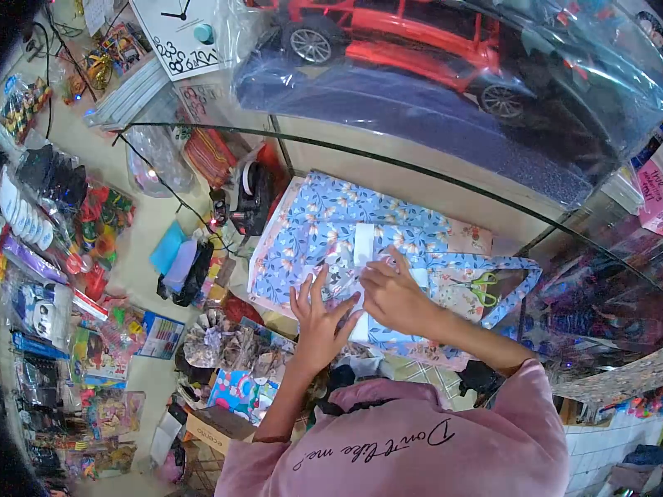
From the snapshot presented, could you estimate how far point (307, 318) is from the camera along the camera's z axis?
370mm

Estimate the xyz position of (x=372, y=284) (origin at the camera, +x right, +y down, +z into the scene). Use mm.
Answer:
(62, 54, 377)

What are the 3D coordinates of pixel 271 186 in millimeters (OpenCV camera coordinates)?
(-145, -148, 591)

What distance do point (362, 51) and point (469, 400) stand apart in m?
1.641

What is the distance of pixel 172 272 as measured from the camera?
0.988 meters

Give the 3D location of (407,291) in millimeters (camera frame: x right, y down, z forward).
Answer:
(104, 59, 333)

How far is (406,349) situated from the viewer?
474 mm

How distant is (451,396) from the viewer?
1202mm

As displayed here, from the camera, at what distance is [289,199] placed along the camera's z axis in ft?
1.970

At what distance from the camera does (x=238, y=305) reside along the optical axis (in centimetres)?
130.4

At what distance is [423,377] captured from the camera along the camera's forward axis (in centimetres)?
125.9

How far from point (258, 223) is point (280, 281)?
14.4 centimetres

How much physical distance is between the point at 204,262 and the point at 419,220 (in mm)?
904

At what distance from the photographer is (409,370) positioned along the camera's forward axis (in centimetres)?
129.2

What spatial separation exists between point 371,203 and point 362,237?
0.147 metres

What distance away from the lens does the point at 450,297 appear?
1.589 feet
